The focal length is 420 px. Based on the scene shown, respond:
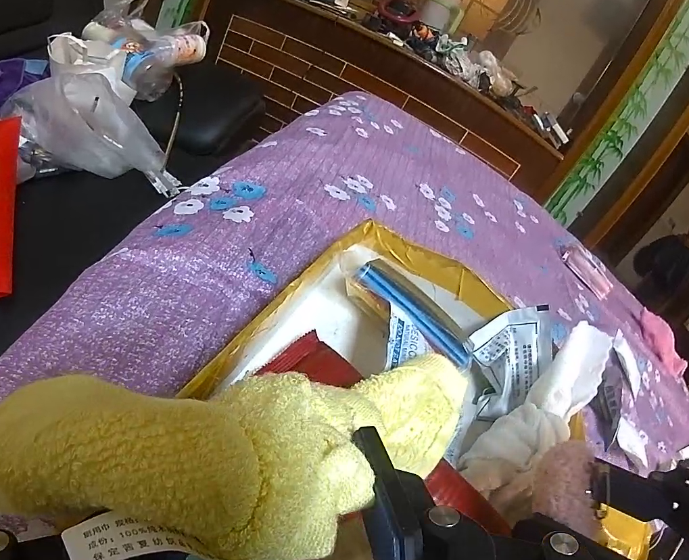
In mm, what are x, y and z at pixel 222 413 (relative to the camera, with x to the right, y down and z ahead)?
(-25, 27, 81)

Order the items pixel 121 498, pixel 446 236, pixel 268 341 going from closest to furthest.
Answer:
pixel 121 498
pixel 268 341
pixel 446 236

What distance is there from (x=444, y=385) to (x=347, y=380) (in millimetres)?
43

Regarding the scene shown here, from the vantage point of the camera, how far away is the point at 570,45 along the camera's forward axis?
1070 mm

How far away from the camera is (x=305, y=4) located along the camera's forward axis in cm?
99.4

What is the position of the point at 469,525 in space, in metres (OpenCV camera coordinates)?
(0.027, 0.048, 0.072)

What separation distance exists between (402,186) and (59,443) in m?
0.408

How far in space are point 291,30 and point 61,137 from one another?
73.5 cm

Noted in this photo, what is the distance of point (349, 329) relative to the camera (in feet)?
0.754

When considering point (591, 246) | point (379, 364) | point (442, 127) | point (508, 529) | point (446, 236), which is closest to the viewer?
point (508, 529)

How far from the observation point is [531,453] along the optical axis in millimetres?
178

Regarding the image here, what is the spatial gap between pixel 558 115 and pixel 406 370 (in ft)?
4.493

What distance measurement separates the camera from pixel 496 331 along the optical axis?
0.254 m

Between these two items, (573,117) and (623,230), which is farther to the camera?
(623,230)

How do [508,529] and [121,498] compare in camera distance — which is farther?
[508,529]

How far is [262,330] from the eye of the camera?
0.168 m

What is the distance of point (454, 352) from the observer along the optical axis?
21.9 cm

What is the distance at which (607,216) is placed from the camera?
1.214m

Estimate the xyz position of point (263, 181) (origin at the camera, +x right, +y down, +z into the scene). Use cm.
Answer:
(-5.7, -7.2, 29.3)

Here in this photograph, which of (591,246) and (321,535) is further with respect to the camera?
(591,246)

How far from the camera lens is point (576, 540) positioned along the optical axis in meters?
0.065

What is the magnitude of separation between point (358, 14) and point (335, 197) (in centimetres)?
103.1

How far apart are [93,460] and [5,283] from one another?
19.27 inches
